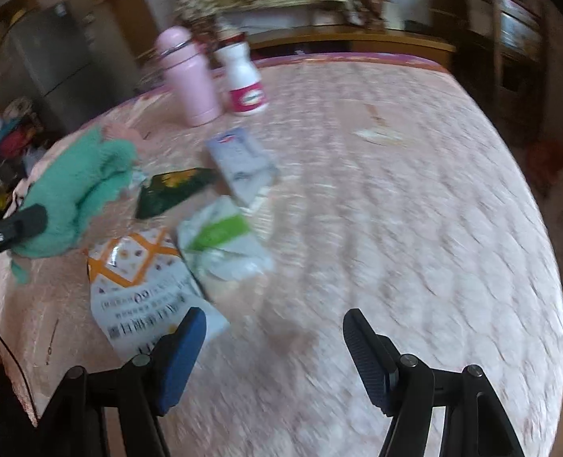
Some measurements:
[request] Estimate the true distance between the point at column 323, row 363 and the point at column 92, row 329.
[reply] approximately 21.1 cm
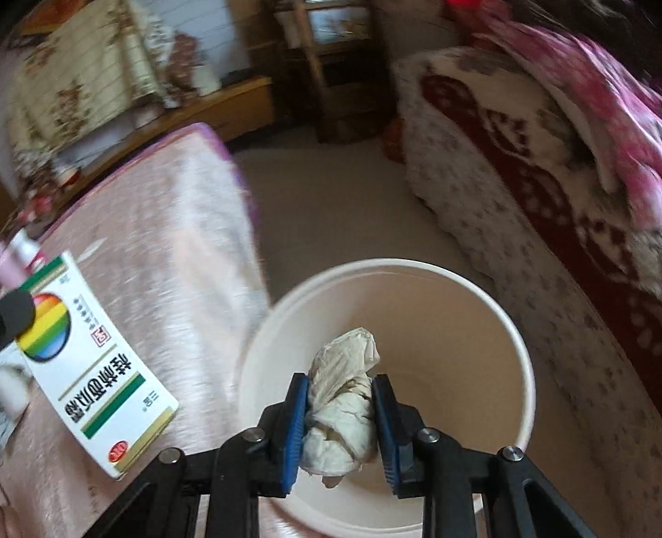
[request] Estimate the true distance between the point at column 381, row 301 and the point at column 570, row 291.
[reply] approximately 32.1 cm
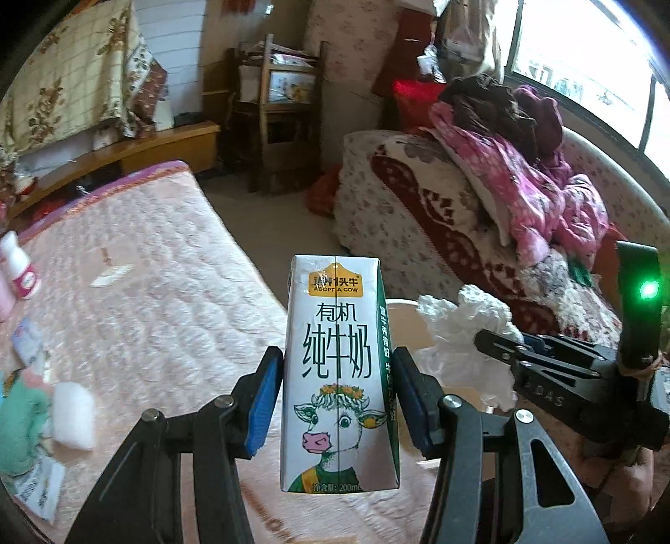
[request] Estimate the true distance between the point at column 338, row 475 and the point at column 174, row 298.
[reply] approximately 25.3 cm
